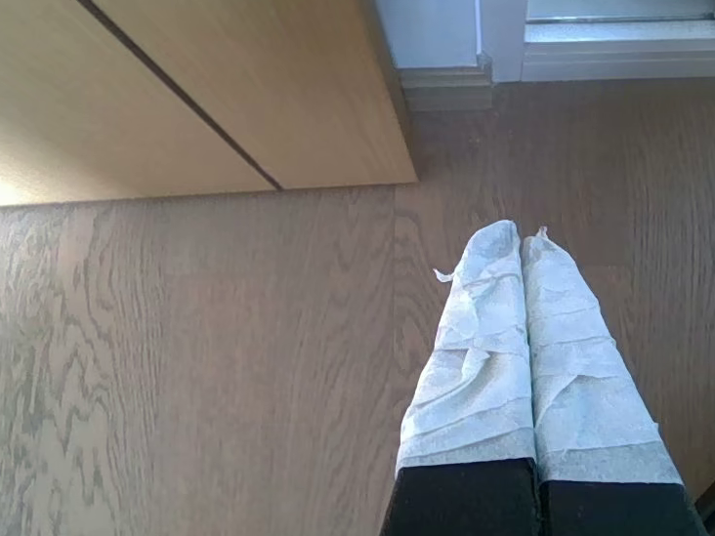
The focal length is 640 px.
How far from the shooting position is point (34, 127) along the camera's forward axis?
0.59 m

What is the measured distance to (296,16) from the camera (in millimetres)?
413

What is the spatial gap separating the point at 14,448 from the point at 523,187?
0.66 metres

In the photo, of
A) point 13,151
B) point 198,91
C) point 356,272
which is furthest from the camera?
point 356,272

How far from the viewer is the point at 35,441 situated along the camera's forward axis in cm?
78.1

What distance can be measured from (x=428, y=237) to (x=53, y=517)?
0.52 metres

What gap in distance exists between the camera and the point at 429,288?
0.74 meters

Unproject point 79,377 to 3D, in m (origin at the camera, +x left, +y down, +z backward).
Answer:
(0.315, 0.126, -0.785)

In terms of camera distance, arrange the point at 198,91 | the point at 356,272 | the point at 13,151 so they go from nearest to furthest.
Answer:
the point at 198,91
the point at 13,151
the point at 356,272

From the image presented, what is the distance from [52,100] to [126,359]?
0.34 metres

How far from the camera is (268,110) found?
1.810 feet

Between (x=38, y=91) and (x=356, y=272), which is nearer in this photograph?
(x=38, y=91)

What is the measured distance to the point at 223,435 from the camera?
2.430 ft

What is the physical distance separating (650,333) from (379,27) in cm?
45.1

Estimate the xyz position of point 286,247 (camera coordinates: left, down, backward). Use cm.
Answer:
(8.0, -2.4, -77.3)

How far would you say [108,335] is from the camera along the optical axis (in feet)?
2.58

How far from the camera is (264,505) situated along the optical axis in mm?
718

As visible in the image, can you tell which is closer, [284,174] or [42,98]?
[42,98]

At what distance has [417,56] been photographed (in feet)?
2.26

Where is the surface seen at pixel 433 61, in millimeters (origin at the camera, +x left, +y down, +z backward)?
(-85, -229, -702)

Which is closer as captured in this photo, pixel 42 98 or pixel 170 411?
pixel 42 98

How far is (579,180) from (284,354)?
0.40 m

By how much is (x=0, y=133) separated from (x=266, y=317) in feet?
1.01
